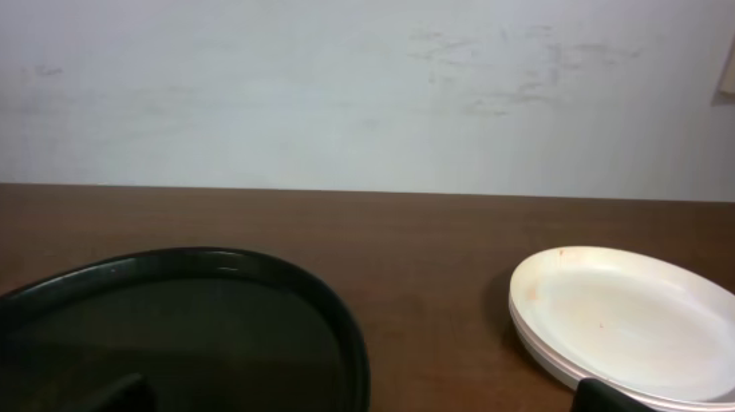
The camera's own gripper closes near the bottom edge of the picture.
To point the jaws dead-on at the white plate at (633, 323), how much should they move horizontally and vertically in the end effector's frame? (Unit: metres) 0.227 m right and 0.141 m down
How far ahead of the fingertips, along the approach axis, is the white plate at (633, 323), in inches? Approx. 9.0 in
